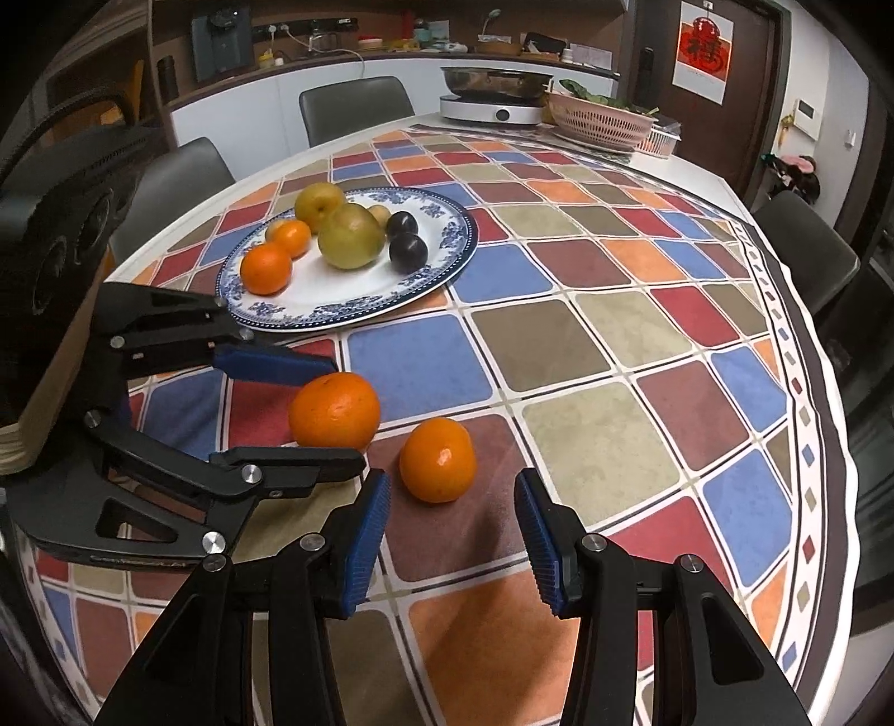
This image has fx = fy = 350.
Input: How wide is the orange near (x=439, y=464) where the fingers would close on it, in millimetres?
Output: 30 millimetres
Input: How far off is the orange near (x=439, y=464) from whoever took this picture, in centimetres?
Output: 12.4 centimetres
